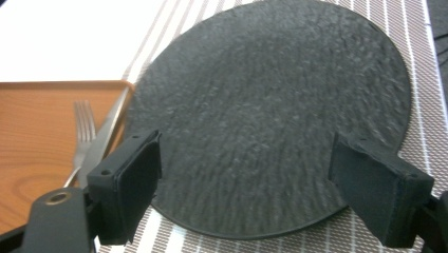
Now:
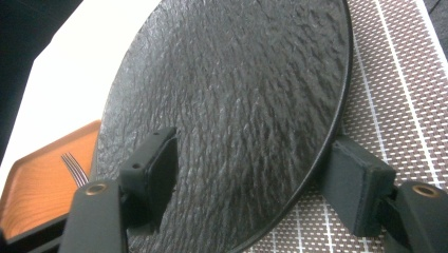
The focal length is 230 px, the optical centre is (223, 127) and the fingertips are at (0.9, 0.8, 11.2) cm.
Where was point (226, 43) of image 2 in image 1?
[292, 68]
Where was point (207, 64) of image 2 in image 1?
[268, 78]
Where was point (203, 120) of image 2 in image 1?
[256, 122]
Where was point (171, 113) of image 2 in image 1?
[220, 105]
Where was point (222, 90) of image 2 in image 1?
[280, 104]
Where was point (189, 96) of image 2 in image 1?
[244, 97]
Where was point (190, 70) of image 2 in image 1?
[249, 76]
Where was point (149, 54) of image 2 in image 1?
[206, 45]
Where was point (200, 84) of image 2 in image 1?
[257, 91]
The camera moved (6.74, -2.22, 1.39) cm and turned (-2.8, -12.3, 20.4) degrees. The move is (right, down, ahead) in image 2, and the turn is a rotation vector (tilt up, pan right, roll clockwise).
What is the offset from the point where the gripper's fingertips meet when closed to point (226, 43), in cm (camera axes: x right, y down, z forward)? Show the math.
Match in image 1: (292, 68)
Lens distortion: small
Corrected for the turn = (292, 68) rotated by (2.8, 12.3, -20.4) degrees = (320, 19)
Disparity in x = 320 - 226 = 94 px
Pixels from centre = 320 - 223 = 97 px
Depth = (focal length × move right - pixels from centre × move ahead) / disparity = (230 × 6.74 - 97 × 1.39) / 94 = (1550.2 - 134.83) / 94 = 1415.37 / 94 = 15.1 cm
Right of the camera = (x - centre x) × depth / focal length = (226 - 223) × 15.1 / 230 = 0.2 cm
Down from the camera = (y - centre y) × depth / focal length = (43 - 127) × 15.1 / 230 = -5.5 cm
Offset = (right, down, depth) - fingertips = (0.2, -5.5, 15.1) - (0.9, 0.8, 11.2) = (-0.7, -6.3, 3.9) cm
Between the fingers? no
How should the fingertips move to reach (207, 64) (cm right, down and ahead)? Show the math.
Match in image 1: (268, 78)
Lens distortion: small
Corrected for the turn = (268, 78) rotated by (2.8, 12.3, -20.4) degrees = (298, 40)
Disparity in x = 298 - 207 = 91 px
Pixels from centre = 298 - 223 = 75 px
Depth = (focal length × move right - pixels from centre × move ahead) / disparity = (230 × 6.74 - 75 × 1.39) / 91 = (1550.2 - 104.25) / 91 = 1445.95 / 91 = 15.9 cm
Right of the camera = (x - centre x) × depth / focal length = (207 - 223) × 15.9 / 230 = -1.1 cm
Down from the camera = (y - centre y) × depth / focal length = (64 - 127) × 15.9 / 230 = -4.4 cm
Offset = (right, down, depth) - fingertips = (-1.1, -4.4, 15.9) - (0.9, 0.8, 11.2) = (-2.0, -5.2, 4.7) cm
Between the fingers? no
